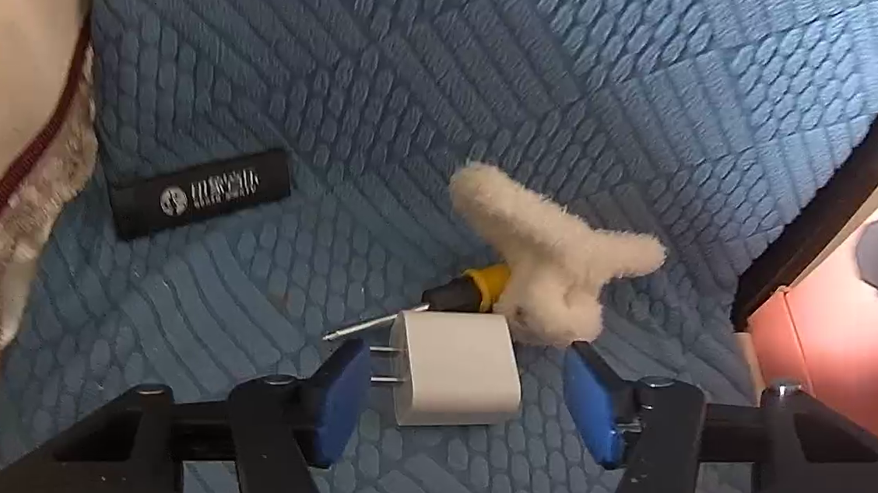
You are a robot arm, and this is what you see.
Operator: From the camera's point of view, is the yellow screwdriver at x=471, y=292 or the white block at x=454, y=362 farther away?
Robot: yellow screwdriver
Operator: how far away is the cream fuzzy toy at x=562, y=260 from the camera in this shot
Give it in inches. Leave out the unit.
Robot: 8.8
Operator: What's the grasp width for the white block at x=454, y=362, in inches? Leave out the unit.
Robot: 1.8
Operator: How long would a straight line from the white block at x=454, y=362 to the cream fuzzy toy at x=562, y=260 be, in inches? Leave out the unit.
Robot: 2.3
